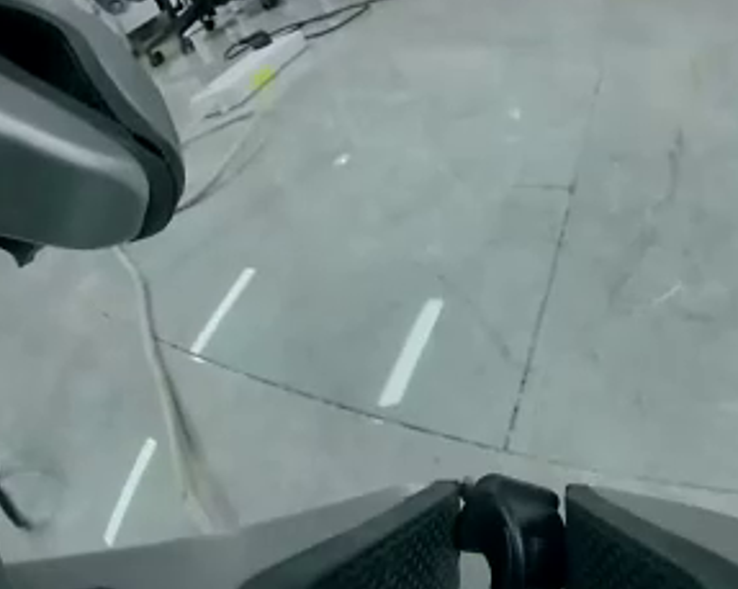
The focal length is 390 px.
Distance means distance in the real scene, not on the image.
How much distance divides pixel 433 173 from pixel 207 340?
0.593 ft

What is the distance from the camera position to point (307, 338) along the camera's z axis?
8.52 inches

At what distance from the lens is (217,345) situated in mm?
247

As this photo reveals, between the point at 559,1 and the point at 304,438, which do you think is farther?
the point at 559,1

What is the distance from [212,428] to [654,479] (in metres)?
0.210

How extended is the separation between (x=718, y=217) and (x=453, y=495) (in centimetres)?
18.9

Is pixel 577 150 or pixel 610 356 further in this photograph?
pixel 577 150

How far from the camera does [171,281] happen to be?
12.55 inches

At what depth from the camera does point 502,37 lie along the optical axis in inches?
15.23

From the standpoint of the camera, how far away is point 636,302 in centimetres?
14.2

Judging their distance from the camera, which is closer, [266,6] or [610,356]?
[610,356]

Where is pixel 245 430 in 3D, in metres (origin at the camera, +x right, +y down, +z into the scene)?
(-0.064, 0.067, 0.199)

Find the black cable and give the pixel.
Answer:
(515,572)

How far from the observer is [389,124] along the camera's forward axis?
331 mm

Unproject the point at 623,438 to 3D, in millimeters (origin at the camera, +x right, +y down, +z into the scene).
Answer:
(89, 55, 116)

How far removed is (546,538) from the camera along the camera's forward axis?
0.290 feet

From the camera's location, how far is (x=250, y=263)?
283mm

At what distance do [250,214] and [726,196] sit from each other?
0.337 meters
